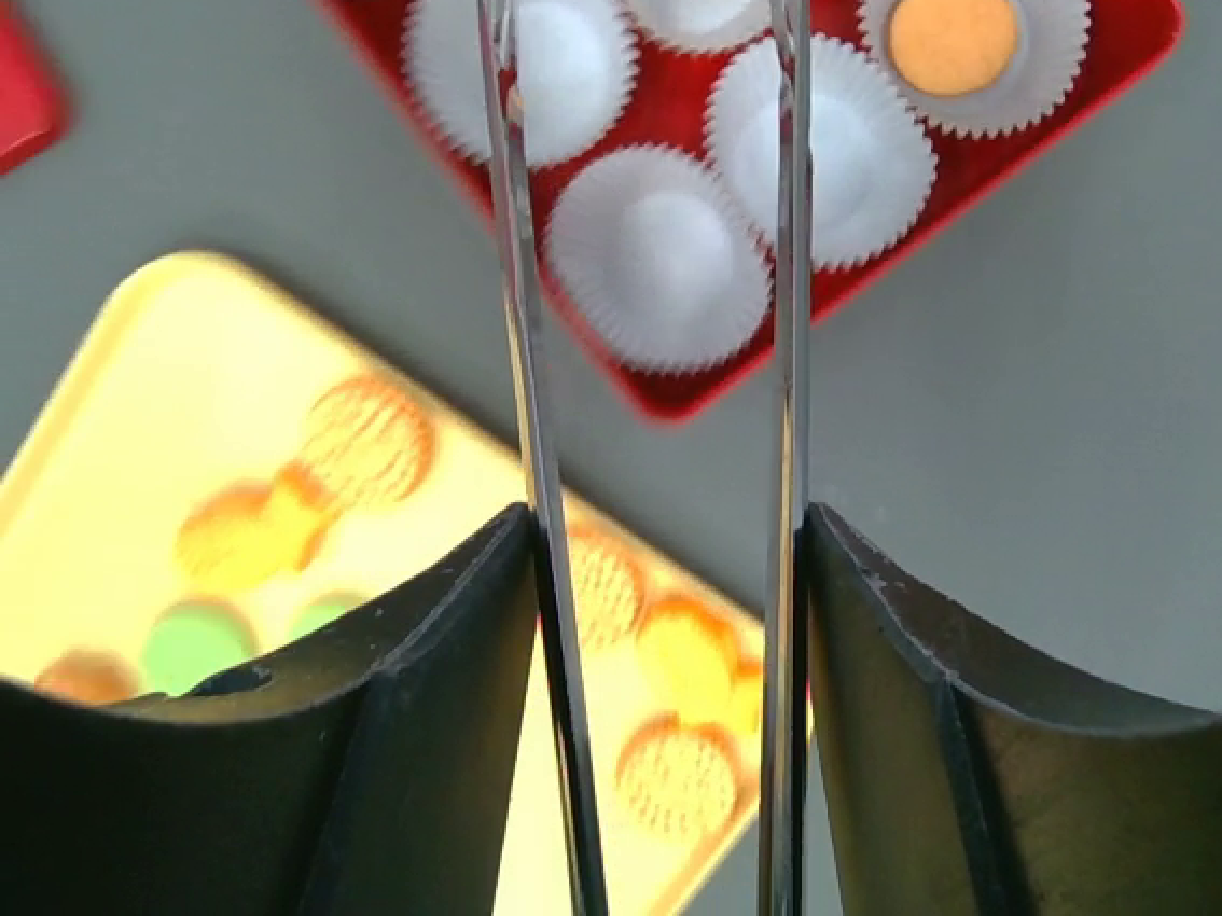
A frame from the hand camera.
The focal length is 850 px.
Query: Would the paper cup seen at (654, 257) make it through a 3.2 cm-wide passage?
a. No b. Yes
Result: a. No
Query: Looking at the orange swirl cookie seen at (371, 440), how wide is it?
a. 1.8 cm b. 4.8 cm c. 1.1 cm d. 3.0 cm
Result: b. 4.8 cm
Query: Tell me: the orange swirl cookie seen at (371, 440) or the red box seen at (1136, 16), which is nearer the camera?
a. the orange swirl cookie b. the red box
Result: b. the red box
